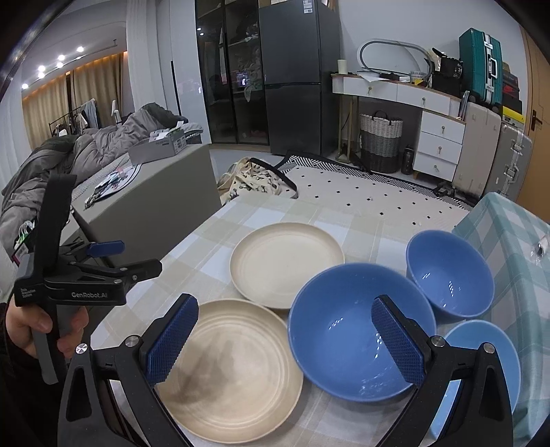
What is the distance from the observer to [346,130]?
1.656 meters

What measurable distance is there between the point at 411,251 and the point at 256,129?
74.96 inches

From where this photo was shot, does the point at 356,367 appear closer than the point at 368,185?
Yes

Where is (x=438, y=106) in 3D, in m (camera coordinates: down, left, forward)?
(-0.875, -1.032, 0.917)

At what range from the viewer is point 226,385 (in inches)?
8.40

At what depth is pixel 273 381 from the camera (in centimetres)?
21.8

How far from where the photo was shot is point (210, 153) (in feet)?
6.752

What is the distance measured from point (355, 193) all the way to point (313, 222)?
0.895 m

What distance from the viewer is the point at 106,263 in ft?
1.261

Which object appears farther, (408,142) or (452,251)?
(408,142)

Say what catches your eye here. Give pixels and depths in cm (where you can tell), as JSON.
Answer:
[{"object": "checked tablecloth", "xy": [213, 226], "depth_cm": 47.3}, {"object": "small bowl", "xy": [505, 359]}, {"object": "big bowl", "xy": [347, 327], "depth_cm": 25.1}]

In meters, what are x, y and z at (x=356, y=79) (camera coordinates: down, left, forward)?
(-1.091, -0.500, 1.100)

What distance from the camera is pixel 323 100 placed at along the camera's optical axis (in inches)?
52.34

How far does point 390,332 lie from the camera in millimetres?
83

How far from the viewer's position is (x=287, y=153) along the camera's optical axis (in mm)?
1718

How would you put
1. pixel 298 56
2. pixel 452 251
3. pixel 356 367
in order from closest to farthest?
pixel 356 367 < pixel 452 251 < pixel 298 56

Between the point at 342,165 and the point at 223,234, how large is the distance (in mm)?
1373

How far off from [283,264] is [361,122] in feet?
4.954
